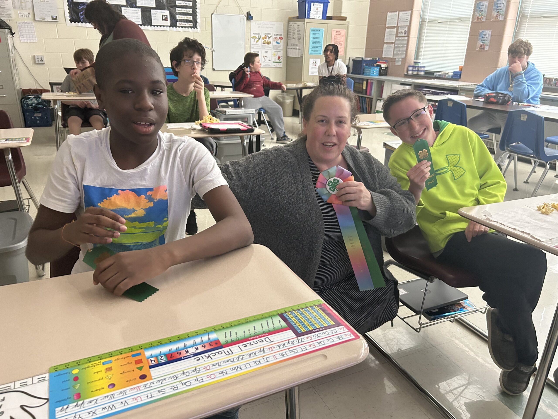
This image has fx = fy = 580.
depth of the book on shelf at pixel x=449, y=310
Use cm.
202 cm
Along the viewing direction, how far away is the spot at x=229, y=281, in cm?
123 cm
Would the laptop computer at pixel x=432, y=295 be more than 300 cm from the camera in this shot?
No
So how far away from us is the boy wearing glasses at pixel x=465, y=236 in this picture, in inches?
74 in
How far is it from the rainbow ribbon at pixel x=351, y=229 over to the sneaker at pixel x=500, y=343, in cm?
60 cm
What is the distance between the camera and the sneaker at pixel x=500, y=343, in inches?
70 in
